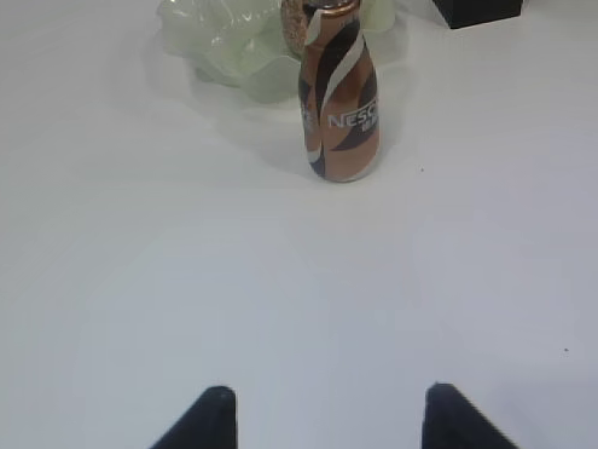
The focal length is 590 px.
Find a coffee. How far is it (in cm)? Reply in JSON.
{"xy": [341, 102], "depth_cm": 41.1}
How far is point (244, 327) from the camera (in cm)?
40.1
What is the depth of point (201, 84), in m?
0.57
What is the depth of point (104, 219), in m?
0.47
